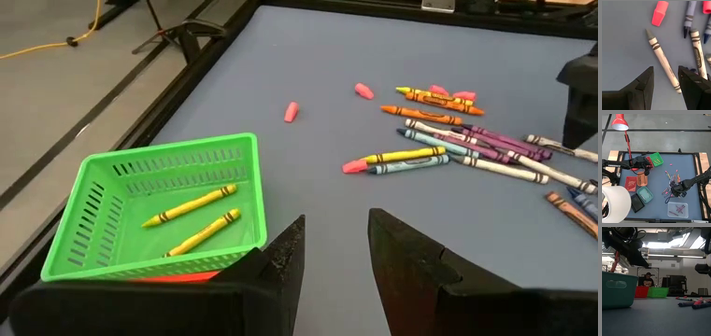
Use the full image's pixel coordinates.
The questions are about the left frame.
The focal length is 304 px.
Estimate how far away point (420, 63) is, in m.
0.42
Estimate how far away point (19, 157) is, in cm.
151.7
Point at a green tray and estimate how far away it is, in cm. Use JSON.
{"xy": [160, 202], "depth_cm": 29.6}
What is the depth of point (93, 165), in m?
0.26
